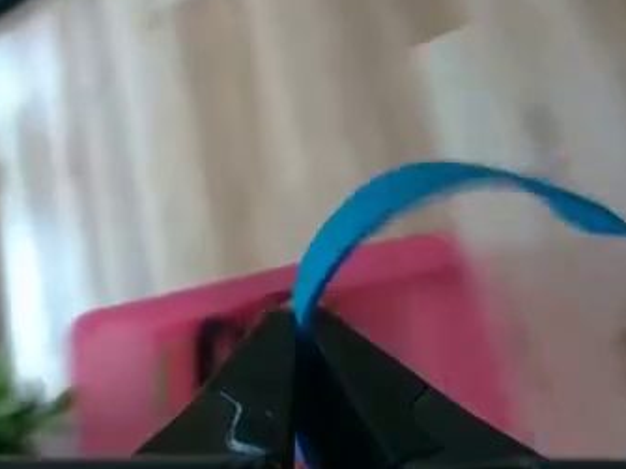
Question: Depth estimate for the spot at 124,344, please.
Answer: 40.8 cm

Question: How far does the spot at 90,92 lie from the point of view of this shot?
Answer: 48.2 cm

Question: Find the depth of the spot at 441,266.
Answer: 34.9 cm

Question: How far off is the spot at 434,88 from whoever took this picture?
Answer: 36.4 cm

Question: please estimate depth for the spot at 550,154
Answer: 33.4 cm

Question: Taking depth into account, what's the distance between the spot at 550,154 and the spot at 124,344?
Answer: 29.2 cm

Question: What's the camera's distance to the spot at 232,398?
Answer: 7.0 cm

